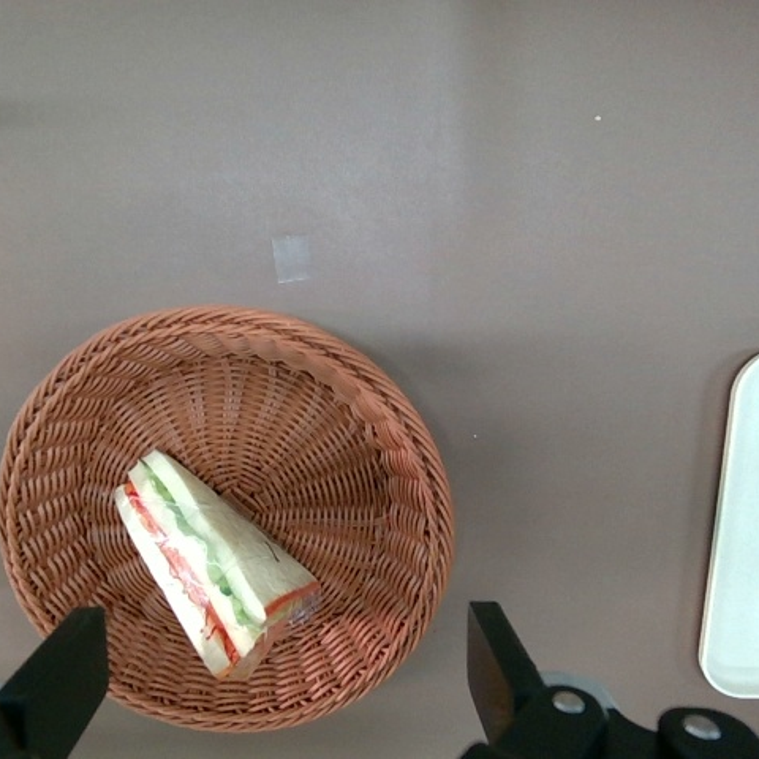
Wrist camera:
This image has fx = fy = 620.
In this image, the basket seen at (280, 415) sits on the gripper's left.
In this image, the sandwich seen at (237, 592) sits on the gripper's left.
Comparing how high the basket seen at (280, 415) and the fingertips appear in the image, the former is higher.
